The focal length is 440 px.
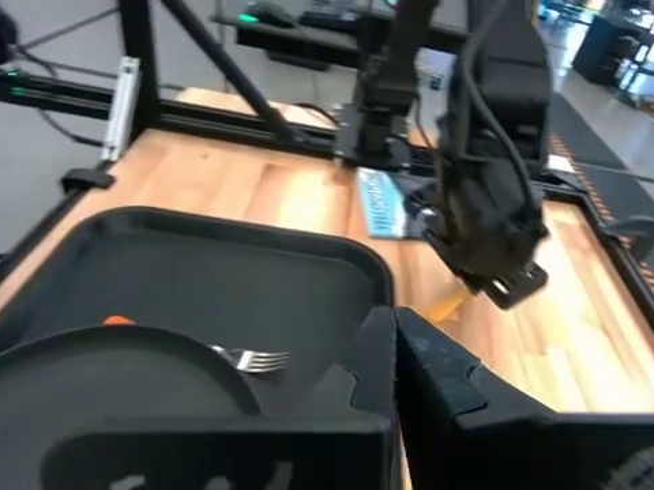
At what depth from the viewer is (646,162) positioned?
3107 millimetres

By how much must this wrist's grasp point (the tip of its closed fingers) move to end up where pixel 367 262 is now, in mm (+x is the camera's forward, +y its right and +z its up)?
(419, 32, -1)

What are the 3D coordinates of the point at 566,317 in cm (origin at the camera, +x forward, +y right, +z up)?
(51.8, 29.1, -8.9)

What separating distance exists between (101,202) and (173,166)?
11.9 cm

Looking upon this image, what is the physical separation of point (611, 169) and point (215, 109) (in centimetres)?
304.2

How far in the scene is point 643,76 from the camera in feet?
14.137

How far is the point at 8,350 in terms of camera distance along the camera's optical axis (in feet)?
1.154

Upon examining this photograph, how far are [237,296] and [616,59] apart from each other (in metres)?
5.199

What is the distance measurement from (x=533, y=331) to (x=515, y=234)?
0.232 m

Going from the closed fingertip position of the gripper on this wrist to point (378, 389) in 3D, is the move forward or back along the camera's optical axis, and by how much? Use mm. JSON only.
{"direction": "back", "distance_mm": 43}

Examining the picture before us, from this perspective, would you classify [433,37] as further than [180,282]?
Yes

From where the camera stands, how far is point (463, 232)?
34.0 cm

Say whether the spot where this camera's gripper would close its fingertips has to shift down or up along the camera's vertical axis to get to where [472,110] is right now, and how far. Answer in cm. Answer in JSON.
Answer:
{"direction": "up", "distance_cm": 12.1}

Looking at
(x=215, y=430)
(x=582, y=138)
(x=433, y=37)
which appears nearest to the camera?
(x=215, y=430)

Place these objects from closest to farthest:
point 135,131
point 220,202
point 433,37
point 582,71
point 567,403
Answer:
point 567,403 → point 220,202 → point 135,131 → point 433,37 → point 582,71

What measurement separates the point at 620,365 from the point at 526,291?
0.627 feet

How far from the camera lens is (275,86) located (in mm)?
2259

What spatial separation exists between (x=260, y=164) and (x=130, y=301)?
31.4cm

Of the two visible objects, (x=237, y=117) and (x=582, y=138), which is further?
(x=582, y=138)

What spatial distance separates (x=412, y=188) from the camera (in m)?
0.683

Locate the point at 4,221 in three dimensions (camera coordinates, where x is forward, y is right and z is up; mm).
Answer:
(1754, -1231, 91)

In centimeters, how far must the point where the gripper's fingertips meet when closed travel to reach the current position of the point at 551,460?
7.0

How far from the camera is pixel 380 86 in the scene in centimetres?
62.8

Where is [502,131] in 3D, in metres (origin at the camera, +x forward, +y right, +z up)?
(0.322, 0.131, 0.085)

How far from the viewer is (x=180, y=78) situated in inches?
105.11

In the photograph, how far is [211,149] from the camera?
2.297 feet

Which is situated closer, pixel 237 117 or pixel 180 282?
pixel 180 282
